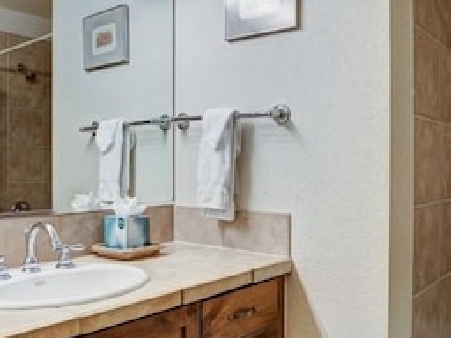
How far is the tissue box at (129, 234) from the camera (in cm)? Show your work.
Endpoints: (103, 231), (150, 231)
True span ≈ 17.2 cm
Span in the image = 150 - 103 = 47 px
Focal length ≈ 490 px
Distance from the camera = focal length · true span / span in the image = 490 · 17.2 / 47 = 179.3 cm
